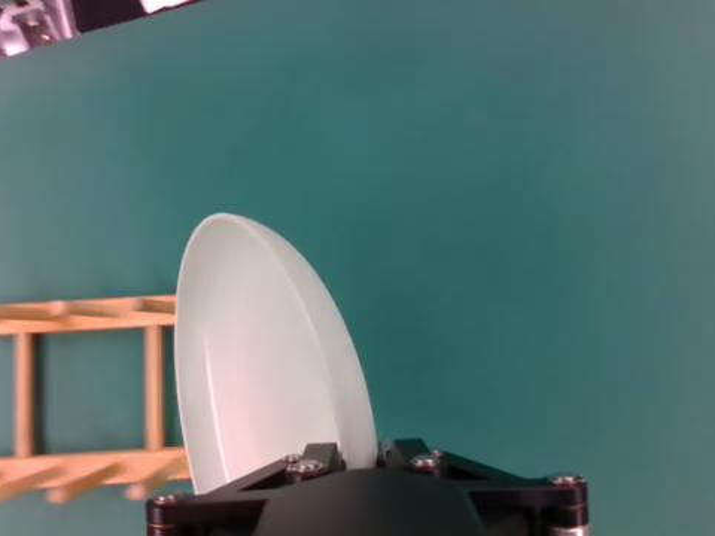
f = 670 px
(1) Tell me if the spot at pixel <131, 447> is nearer to the camera than 30 cm.
Solution: No
(2) What's the depth of the spot at pixel <94, 389> in this frame?
Solution: Close to 51.2 cm.
(3) What's the distance from my viewpoint to the spot at pixel <67, 383>?
Solution: Its depth is about 51.3 cm.
